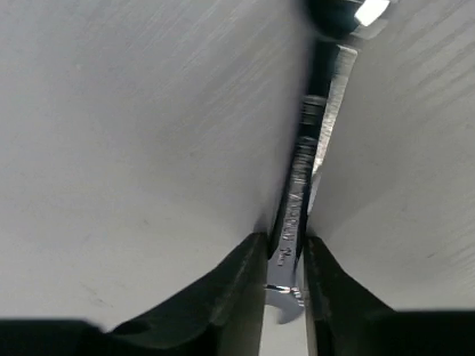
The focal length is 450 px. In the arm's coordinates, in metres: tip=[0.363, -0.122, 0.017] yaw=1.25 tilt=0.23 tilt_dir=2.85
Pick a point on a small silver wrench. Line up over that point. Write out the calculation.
Small silver wrench: pixel (314, 140)
Spot straight below the gripper: (286, 243)
Gap right in the image ≈ 0.008 m
Gap up in the image ≈ 0.043 m
Image right, in the arm's axes = (cos(yaw), sin(yaw)) = (cos(1.25), sin(1.25)) = (0.315, 0.949)
Image up, in the arm's axes = (-sin(yaw), cos(yaw)) = (-0.949, 0.315)
Move = gap right × image right + gap up × image up = 0.008 × (0.315, 0.949) + 0.043 × (-0.949, 0.315) = (-0.038, 0.021) m
Target = tip + move = (0.363, -0.122) + (-0.038, 0.021) = (0.325, -0.101) m
Distance to move = √((-0.038)² + 0.021²) = 0.043 m
Lined up already (within 0.02 m)? 0.043 ≥ 0.02, so no
